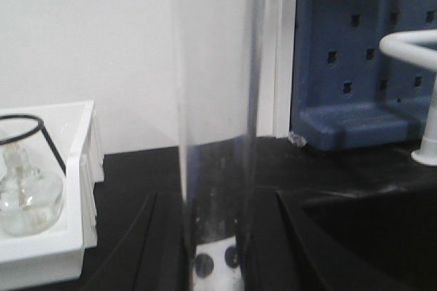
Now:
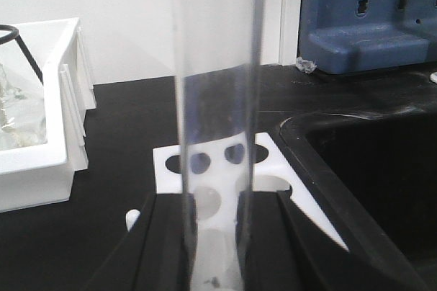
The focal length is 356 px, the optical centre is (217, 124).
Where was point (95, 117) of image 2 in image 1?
[103, 189]
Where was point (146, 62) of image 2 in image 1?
[151, 134]
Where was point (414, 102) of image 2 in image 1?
[396, 181]
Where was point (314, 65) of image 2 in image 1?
[305, 141]
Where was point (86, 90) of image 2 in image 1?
[97, 166]
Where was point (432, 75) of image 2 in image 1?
[412, 153]
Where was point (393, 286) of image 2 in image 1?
on the gripper
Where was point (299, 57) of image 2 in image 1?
[291, 131]
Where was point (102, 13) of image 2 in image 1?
[114, 92]
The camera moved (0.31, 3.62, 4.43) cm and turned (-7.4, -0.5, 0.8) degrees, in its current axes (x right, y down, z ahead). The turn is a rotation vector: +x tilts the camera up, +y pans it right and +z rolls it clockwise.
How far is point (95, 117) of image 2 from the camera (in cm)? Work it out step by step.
Match in image 1: (103, 189)
Lens distortion: small
Without the rotation = (103, 189) rotated by (7.4, 0.5, -0.8) degrees = (109, 144)
Parallax in y = 144 − 117 = 27 px
Pixels from centre = 144 − 124 = 20 px
Depth = (focal length × move down − pixels from centre × move ahead) / parallax = (356 × 3.62 − 20 × 4.43) / 27 = (1288.72 − 88.6) / 27 = 1200.12 / 27 = 44.4 cm
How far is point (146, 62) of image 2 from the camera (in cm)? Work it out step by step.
Match in image 1: (151, 134)
Lens distortion: small
Without the rotation = (151, 134) rotated by (7.4, 0.5, -0.8) degrees = (154, 89)
Parallax in y = 89 − 62 = 27 px
Pixels from centre = 89 − 124 = -35 px
Depth = (focal length × move down − pixels from centre × move ahead) / parallax = (356 × 3.62 − (-35) × 4.43) / 27 = (1288.72 − (-155.05)) / 27 = 1443.77 / 27 = 53.5 cm
